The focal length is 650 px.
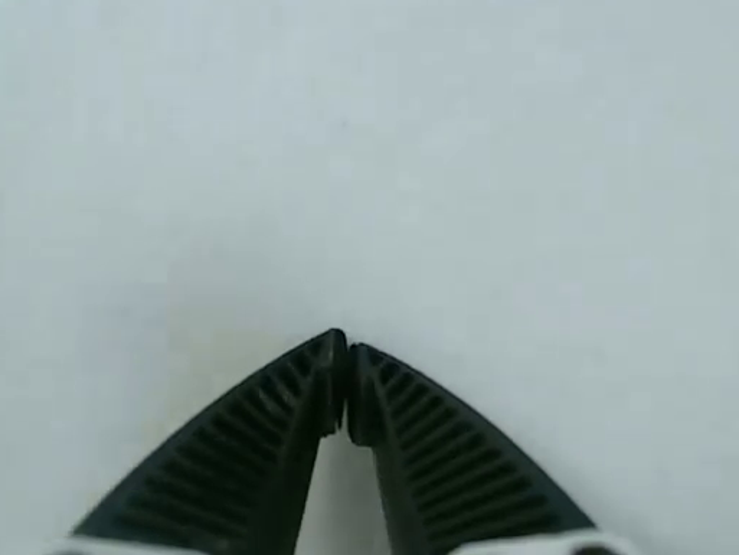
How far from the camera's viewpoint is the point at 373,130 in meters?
0.148

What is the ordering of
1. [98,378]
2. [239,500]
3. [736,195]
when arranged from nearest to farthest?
[239,500] < [736,195] < [98,378]

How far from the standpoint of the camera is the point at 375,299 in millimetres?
145

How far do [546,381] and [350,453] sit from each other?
0.044 meters

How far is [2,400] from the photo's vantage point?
167mm

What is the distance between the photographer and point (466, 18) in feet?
0.469

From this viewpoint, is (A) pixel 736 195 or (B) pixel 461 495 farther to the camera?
(A) pixel 736 195

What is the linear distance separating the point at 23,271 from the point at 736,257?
0.165 metres

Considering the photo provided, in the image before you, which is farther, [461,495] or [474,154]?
[474,154]

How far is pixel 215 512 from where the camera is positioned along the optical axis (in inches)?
3.48

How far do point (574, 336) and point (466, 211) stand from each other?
0.114 feet

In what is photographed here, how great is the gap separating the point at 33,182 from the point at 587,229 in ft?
0.453

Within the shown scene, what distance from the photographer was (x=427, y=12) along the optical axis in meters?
0.146

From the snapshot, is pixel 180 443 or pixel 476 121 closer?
pixel 180 443

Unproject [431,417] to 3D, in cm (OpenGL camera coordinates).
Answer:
(1.0, -2.3, -10.5)

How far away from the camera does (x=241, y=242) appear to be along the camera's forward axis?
15.5 centimetres

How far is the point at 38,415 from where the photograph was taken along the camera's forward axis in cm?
16.4

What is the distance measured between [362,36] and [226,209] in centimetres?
5.1

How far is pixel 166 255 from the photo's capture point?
6.30 inches

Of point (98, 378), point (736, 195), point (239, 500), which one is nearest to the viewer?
point (239, 500)

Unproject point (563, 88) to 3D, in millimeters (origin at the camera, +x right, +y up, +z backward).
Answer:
(41, 39, -135)

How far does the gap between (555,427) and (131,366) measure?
0.329 ft

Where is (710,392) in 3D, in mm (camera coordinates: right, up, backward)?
(66, -22, -123)
